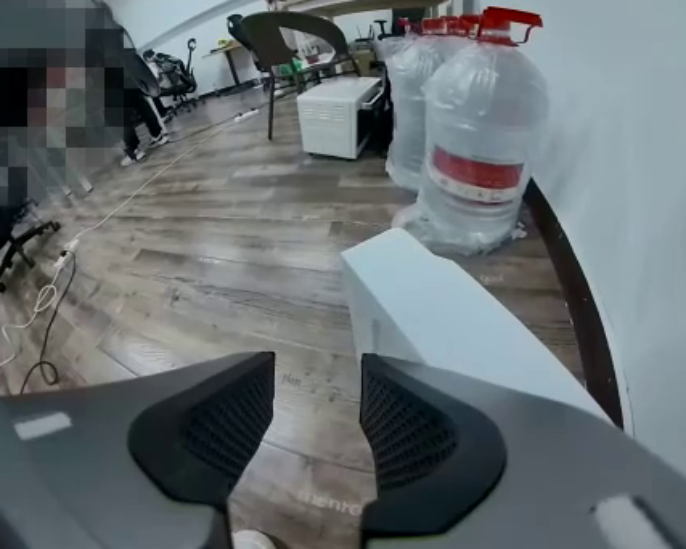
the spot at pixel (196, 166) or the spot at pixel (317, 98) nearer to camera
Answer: Should be the spot at pixel (317, 98).
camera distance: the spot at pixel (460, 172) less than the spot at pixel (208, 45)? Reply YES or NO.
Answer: YES.
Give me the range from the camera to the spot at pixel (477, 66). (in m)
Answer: Its depth is about 0.310 metres.
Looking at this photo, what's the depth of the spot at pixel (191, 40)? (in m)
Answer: Roughly 2.142 metres from the viewpoint.
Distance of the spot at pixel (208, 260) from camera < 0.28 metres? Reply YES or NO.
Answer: NO.
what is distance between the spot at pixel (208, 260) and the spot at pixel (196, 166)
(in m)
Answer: I'd say 0.850 metres.
